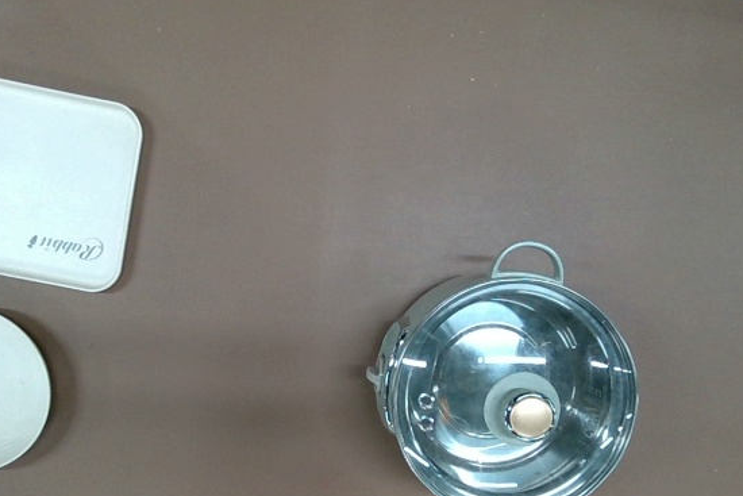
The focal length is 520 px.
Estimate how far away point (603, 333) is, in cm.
50.6
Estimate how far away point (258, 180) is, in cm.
61.2
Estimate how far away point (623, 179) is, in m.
0.622
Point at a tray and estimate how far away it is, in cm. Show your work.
Pixel: (37, 160)
Edges: (10, 276), (45, 88)
Size in pixels = √((45 − 10)² + (276 − 88)²) = 191 px
Real size ≈ 22.2 cm
Distance from the camera = focal length × real size / size in pixels = 520 × 22.2 / 191 = 60.4 cm
